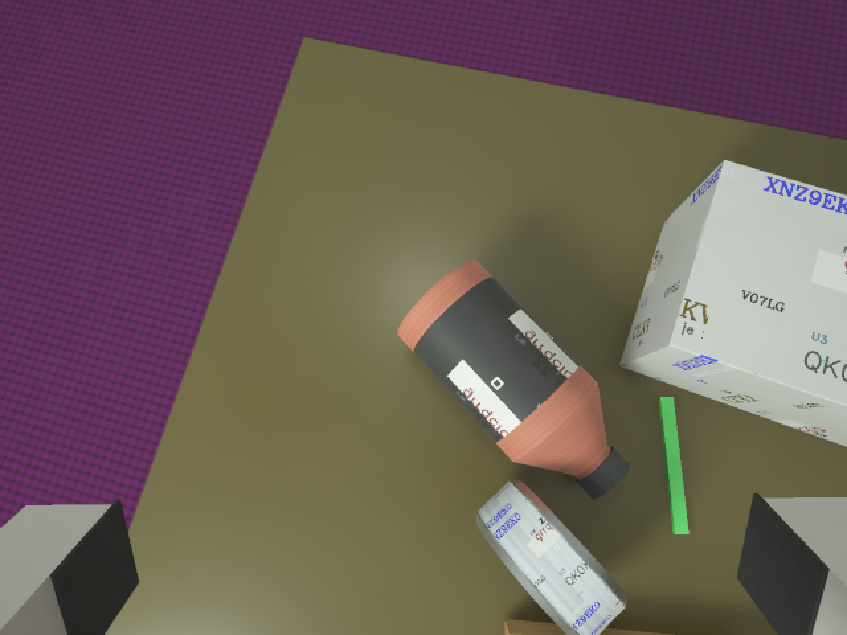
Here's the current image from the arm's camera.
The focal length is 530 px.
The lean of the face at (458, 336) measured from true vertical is 72 deg.
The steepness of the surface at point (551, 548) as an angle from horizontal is 17 deg.
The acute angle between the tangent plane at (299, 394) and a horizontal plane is 0 deg.
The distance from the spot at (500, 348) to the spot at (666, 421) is 133 millimetres.
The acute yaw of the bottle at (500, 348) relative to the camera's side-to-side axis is 48 deg.
